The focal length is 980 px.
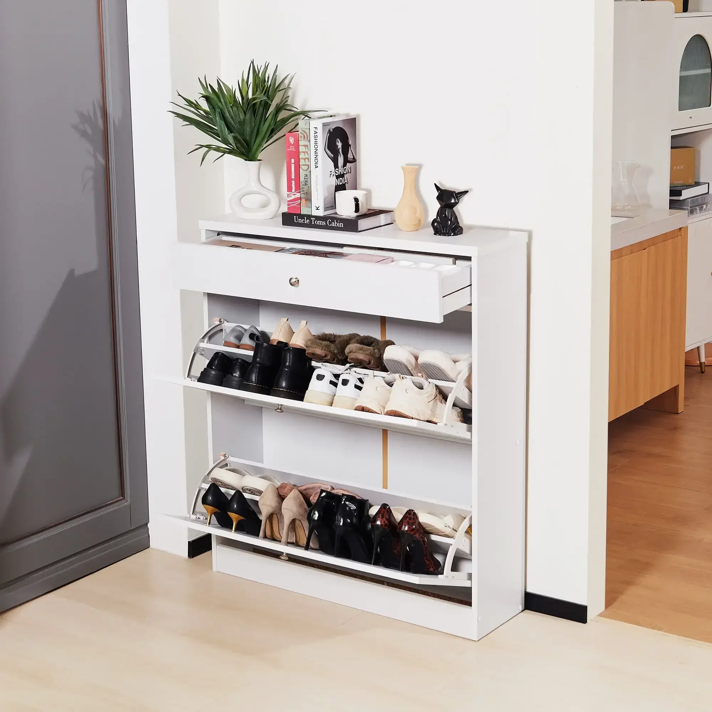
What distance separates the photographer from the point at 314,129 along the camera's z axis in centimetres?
274

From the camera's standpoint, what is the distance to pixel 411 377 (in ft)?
8.54

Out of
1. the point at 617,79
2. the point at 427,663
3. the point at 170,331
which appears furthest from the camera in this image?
the point at 617,79

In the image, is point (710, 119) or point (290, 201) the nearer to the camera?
point (290, 201)

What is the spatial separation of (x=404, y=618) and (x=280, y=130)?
1.48m

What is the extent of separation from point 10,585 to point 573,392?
1.68m

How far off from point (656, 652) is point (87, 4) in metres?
2.36

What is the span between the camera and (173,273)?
284 centimetres

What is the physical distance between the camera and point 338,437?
3.07m

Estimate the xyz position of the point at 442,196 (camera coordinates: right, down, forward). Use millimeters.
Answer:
(227, -420, 2592)

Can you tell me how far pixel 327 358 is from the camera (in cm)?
281

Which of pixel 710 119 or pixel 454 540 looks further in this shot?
pixel 710 119

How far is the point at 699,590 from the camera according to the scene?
287cm

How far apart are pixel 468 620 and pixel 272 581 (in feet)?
2.12

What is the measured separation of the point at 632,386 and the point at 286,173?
6.21 ft

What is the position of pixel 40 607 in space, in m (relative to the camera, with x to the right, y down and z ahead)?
(-0.91, 0.72, 2.84)

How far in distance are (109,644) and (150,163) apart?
4.60 feet

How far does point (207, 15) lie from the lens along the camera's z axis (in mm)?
2994

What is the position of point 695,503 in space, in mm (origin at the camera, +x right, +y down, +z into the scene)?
(1204, 522, 3490)

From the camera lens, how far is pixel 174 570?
3.07m

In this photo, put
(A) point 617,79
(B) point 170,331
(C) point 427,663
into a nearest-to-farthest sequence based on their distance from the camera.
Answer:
(C) point 427,663
(B) point 170,331
(A) point 617,79

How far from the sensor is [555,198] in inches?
100

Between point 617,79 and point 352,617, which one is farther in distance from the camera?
point 617,79
